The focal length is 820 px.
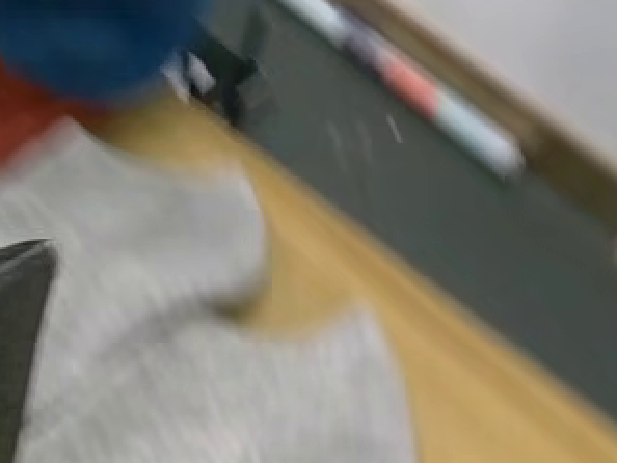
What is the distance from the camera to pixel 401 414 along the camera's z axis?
10.06 inches

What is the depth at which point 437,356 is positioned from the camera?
0.281m

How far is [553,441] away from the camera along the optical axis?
0.882 feet

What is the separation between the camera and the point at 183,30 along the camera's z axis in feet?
0.987

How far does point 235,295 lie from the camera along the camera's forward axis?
0.896ft

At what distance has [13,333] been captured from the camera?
89mm

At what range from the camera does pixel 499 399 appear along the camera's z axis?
275mm

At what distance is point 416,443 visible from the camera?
0.853 ft

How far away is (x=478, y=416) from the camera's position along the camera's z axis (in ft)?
0.887
